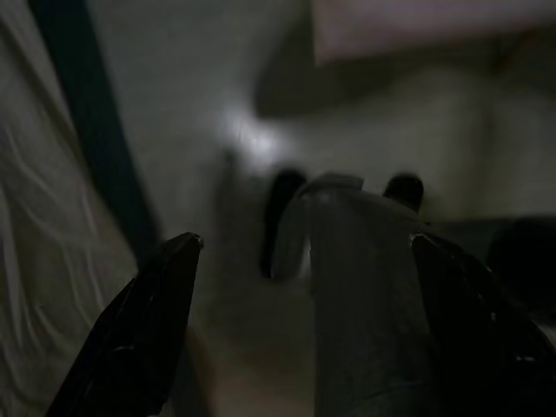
estimated depth of pixel (419, 187) (inches)	25.2
Euclidean pixel (290, 178)–pixel (67, 307) (inches)	16.1
pixel (288, 127) depth value (inches)	24.3
pixel (339, 151) depth (inches)	24.6
